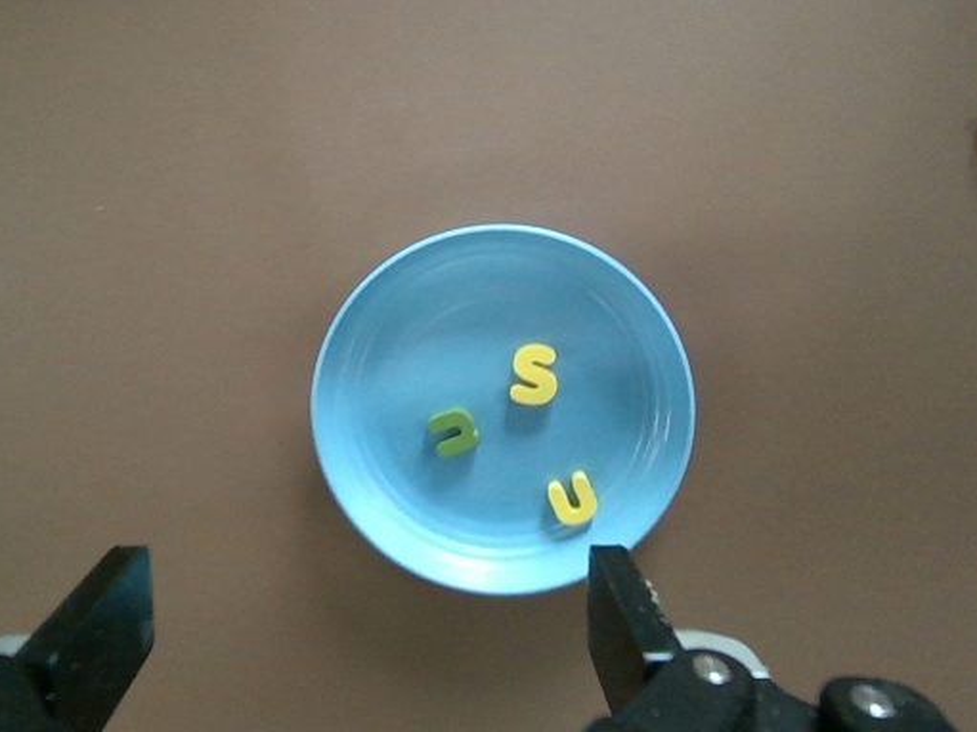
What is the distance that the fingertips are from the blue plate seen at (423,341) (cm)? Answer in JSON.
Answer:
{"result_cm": 23.6}
